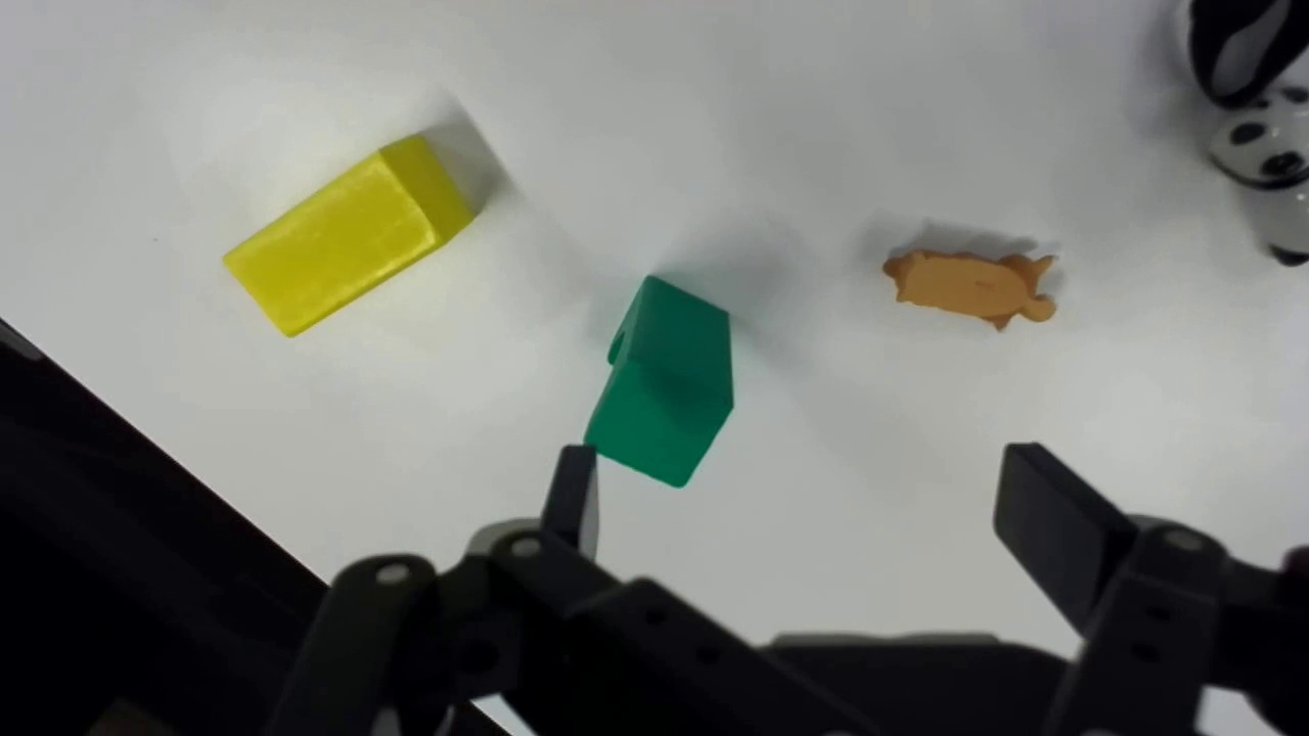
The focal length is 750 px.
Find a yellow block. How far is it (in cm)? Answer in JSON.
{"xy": [389, 213], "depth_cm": 19.9}
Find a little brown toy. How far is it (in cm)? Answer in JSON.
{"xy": [965, 284], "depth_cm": 21.5}
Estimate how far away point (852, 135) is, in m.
0.211
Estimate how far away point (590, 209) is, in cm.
22.7
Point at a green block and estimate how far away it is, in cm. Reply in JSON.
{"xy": [666, 400], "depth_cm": 18.6}
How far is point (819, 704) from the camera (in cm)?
7.4
